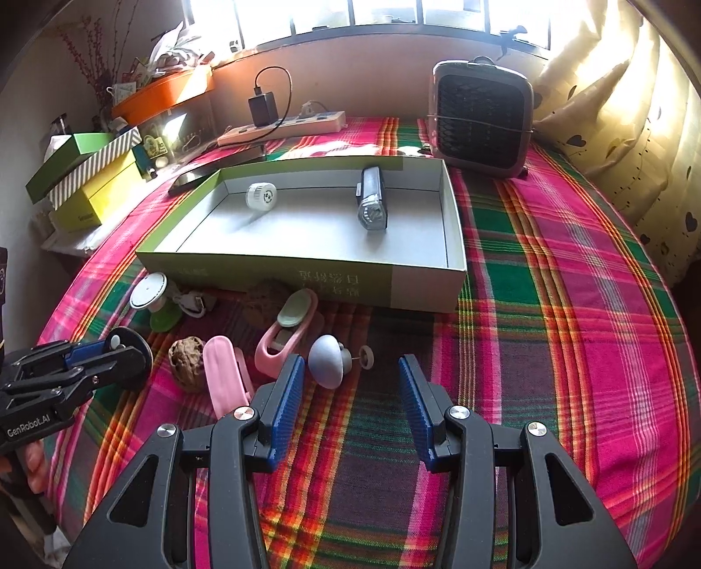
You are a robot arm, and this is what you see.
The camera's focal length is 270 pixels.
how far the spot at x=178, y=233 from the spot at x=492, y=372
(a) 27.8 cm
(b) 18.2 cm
(a)
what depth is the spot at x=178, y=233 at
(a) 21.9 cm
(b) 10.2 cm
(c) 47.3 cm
(a)
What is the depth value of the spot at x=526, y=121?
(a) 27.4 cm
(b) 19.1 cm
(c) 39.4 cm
(b)
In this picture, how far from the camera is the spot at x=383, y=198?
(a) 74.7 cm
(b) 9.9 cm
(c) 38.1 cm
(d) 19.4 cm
(d)
